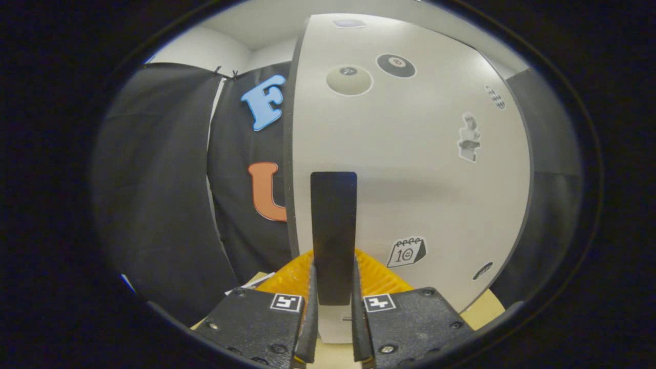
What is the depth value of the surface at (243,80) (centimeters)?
75.1
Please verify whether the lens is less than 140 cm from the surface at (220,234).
Yes.
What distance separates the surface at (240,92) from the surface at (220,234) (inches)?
42.5
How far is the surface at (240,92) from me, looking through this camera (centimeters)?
76.0
